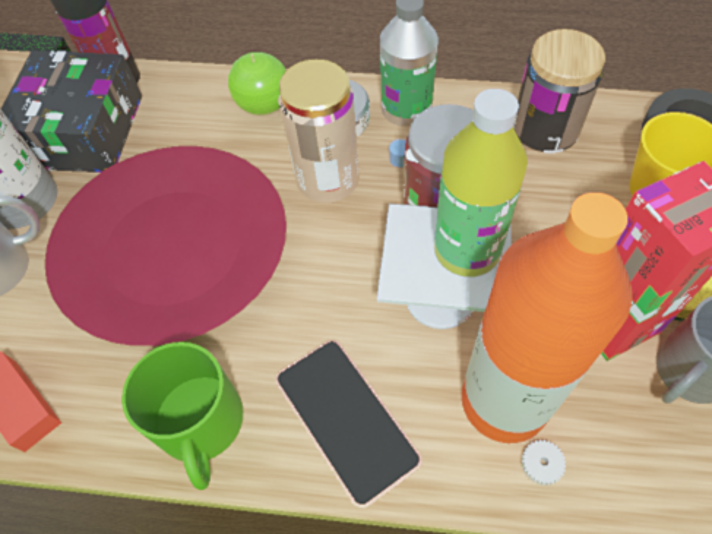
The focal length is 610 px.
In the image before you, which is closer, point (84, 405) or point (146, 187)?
point (84, 405)

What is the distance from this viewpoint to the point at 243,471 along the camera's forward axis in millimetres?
570

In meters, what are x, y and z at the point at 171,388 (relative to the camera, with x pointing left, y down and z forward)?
(0.182, 0.120, 0.607)

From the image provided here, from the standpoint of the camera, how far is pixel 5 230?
66.8 centimetres

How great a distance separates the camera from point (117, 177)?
0.736m

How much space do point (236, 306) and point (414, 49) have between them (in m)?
0.347

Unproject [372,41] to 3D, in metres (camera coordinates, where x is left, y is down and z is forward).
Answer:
(-0.060, -0.825, 2.231)

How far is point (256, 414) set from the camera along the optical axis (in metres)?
0.597

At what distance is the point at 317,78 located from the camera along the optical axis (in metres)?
0.613

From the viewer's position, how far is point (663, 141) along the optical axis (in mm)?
689

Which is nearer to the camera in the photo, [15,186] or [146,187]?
[15,186]

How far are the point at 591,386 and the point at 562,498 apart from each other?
0.114m

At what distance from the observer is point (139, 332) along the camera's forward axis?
630mm

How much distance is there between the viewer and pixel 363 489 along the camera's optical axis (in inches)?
21.57

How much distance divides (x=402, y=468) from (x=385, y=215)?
29.1 centimetres

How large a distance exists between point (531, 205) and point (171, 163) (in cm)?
43.5

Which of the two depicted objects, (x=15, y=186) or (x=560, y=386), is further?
(x=15, y=186)
